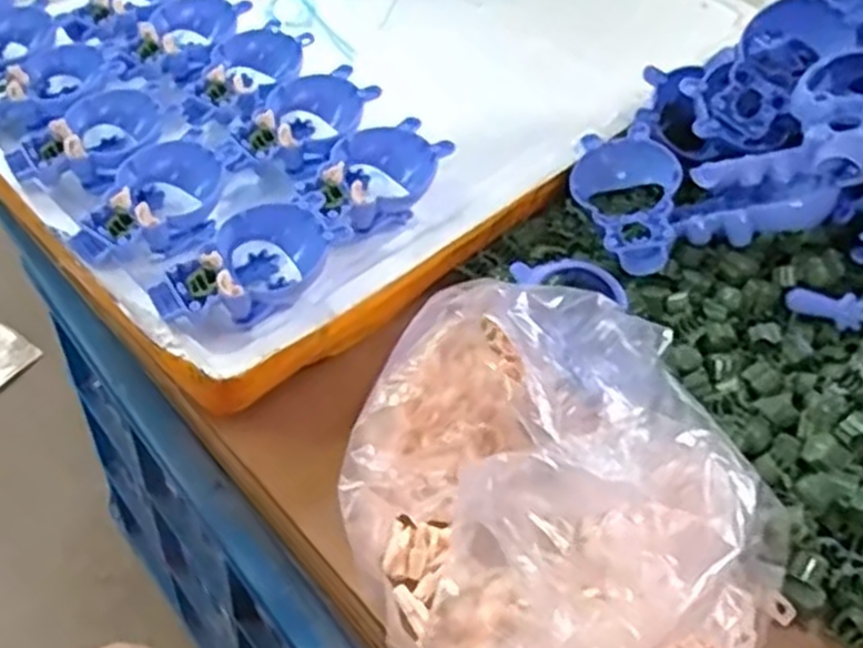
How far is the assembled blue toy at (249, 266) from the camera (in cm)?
44.2
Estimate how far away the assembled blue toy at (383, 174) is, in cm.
49.0
